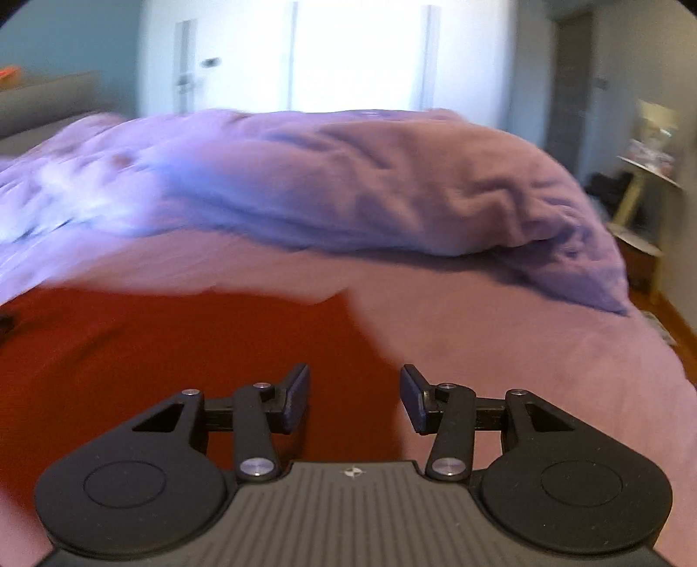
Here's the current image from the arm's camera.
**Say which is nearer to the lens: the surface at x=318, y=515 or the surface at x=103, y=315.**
surface at x=318, y=515

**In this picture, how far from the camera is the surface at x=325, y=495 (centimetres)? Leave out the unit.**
5.0

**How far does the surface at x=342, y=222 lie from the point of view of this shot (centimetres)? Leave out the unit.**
38.1

